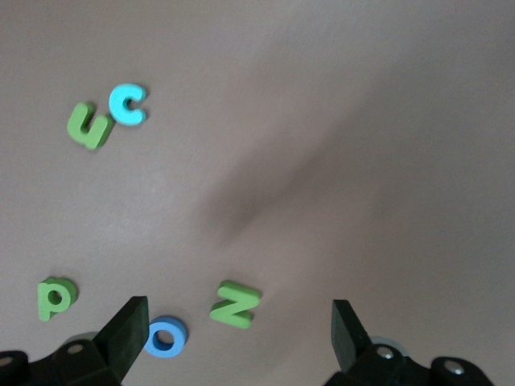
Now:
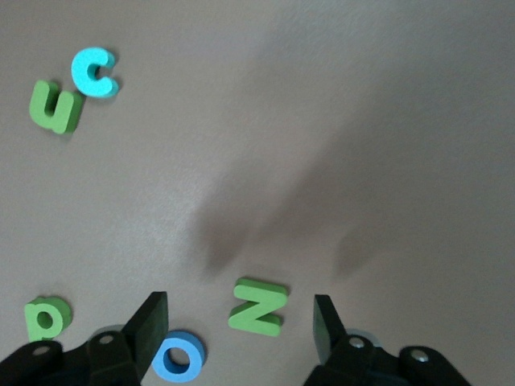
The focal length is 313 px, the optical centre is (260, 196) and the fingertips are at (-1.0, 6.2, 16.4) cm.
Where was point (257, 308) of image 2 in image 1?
[235, 306]
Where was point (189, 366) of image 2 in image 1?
[173, 345]
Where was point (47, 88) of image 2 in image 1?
[85, 110]
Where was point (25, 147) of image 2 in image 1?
[57, 154]
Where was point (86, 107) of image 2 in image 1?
[115, 129]
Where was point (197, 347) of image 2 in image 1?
[181, 331]
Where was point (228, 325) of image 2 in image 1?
[209, 316]
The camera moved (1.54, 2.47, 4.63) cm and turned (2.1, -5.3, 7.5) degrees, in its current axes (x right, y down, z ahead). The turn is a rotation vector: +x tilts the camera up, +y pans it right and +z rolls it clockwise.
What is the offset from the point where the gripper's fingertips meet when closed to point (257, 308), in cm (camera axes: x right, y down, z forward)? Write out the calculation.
Match in image 1: (235, 306)
Lens distortion: small
Corrected for the turn = (235, 306) rotated by (-2.1, 5.3, -7.5) degrees = (279, 319)
Shift in x = 279 - 257 = 22 px
Pixels from centre = 279 - 260 = 19 px
Depth = (focal length · move right - pixels from centre · move ahead) / shift = (313 · 1.54 - 19 · 4.63) / 22 = (482.02 - 87.97) / 22 = 394.05 / 22 = 17.9 cm
Right of the camera = (x - centre x) · depth / focal length = (257 - 260) · 17.9 / 313 = -0.2 cm
Down from the camera = (y - centre y) · depth / focal length = (308 - 196) · 17.9 / 313 = 6.4 cm
From the fingertips = (right, down, depth) - fingertips = (-0.2, 6.4, 17.9) - (-1.0, 6.2, 16.4) = (0.8, 0.2, 1.5) cm
Between the fingers? maybe
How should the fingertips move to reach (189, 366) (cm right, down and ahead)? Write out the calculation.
Match in image 1: (173, 345)
Lens distortion: small
Corrected for the turn = (173, 345) rotated by (-2.1, 5.3, -7.5) degrees = (223, 365)
Shift in x = 223 - 189 = 34 px
Pixels from centre = 223 - 260 = -37 px
Depth = (focal length · move right - pixels from centre · move ahead) / shift = (313 · 1.54 - (-37) · 4.63) / 34 = (482.02 - (-171.31)) / 34 = 653.33 / 34 = 19.2 cm
Right of the camera = (x - centre x) · depth / focal length = (189 - 260) · 19.2 / 313 = -4.4 cm
Down from the camera = (y - centre y) · depth / focal length = (366 - 196) · 19.2 / 313 = 10.4 cm
From the fingertips = (right, down, depth) - fingertips = (-4.4, 10.4, 19.2) - (-1.0, 6.2, 16.4) = (-3.4, 4.2, 2.8) cm
Between the fingers? no
